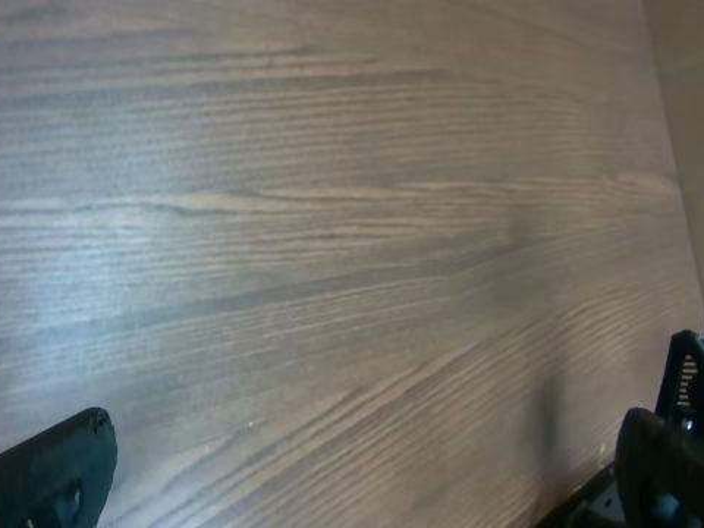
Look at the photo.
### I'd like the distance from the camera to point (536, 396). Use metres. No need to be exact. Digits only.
0.52

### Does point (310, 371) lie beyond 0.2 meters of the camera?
Yes.

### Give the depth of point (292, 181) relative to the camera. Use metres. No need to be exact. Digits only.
0.37

